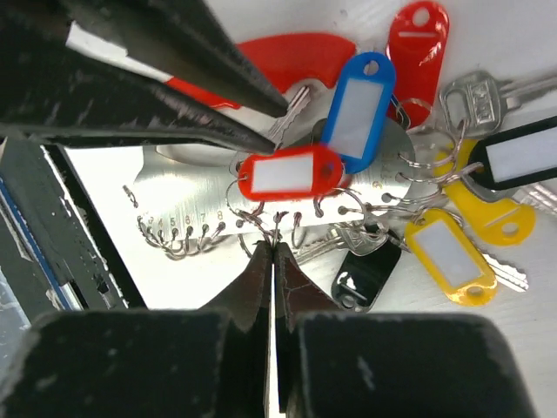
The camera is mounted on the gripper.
Query: Of the red-tagged key at (305, 171) and the red tag at (289, 58), which would the gripper's fingertips have to travel a shorter distance to reach? Return JSON.
Result: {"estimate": "red-tagged key"}
Query: With respect to the gripper's fingertips, which is farther: the black tag at (362, 276) or the blue-tagged key at (366, 82)? Return JSON.
Result: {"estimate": "blue-tagged key"}
Query: quick one: in the image, would the red-tagged key at (305, 171) go down or up to get to the stamped key at (480, 97)? Return JSON.
Result: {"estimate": "up"}
Query: To end up at the stamped key at (480, 97), should the black tag at (362, 276) be nudged left or right? Return JSON.
Result: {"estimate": "right"}
